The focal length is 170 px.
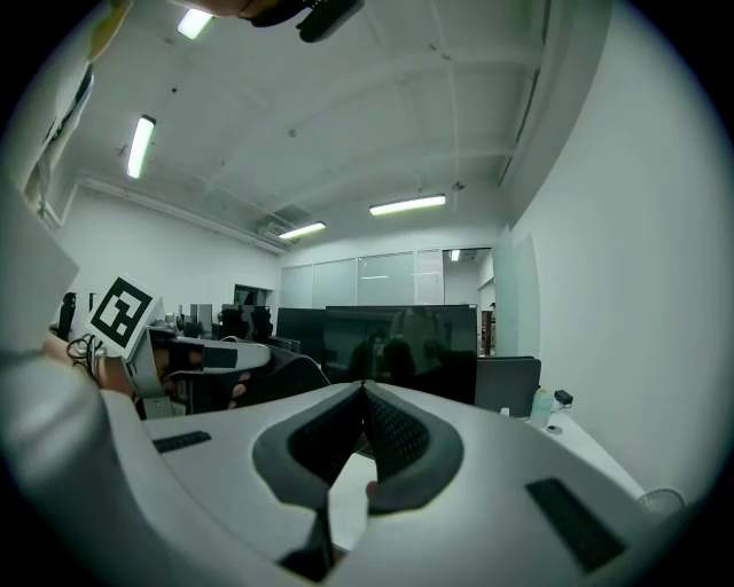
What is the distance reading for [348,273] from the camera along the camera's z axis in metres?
3.514

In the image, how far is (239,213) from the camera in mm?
3275

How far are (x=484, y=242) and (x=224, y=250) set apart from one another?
17.347ft

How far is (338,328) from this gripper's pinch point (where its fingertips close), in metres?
0.628

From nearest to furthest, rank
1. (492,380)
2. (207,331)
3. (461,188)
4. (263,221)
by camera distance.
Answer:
(492,380), (207,331), (461,188), (263,221)

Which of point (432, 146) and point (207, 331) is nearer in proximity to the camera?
point (207, 331)

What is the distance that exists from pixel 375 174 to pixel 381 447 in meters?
3.438

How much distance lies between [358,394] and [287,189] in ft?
12.931

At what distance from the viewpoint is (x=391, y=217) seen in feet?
10.702

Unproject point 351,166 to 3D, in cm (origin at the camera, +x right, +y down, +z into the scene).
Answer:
(-25.4, -216.8, 247.3)

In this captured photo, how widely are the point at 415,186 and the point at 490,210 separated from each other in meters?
1.461

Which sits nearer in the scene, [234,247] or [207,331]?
[207,331]

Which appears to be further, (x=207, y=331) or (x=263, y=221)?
(x=263, y=221)

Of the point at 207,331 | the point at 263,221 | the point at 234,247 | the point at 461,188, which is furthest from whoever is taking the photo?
the point at 263,221

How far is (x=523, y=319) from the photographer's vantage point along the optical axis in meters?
1.608

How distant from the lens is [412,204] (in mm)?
2417

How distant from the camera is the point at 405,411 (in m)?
0.072

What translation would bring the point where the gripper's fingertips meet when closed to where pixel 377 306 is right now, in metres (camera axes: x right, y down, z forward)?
(0.051, -0.015, 0.570)

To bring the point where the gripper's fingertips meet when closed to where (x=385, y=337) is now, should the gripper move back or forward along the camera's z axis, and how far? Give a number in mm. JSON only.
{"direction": "forward", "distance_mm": 531}

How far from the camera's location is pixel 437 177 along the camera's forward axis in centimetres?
262.8

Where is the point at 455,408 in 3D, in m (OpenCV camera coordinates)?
(0.044, 0.055, 0.071)

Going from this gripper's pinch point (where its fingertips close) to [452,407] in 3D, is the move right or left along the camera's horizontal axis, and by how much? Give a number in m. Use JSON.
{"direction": "right", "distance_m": 0.050}

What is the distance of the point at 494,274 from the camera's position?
240.0 centimetres

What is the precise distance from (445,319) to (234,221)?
461.1 cm

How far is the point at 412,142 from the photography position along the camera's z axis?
2.010m

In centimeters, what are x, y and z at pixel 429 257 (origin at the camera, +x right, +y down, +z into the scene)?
(110.9, -70.2, 291.8)

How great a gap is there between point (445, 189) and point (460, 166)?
1.787 ft
